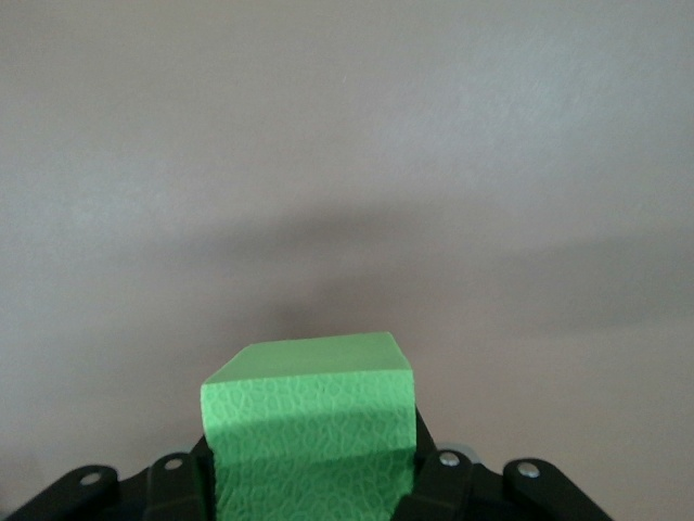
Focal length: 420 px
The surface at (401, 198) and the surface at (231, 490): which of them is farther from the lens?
surface at (401, 198)
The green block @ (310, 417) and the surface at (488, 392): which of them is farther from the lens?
surface at (488, 392)
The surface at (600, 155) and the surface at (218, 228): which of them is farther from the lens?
surface at (218, 228)
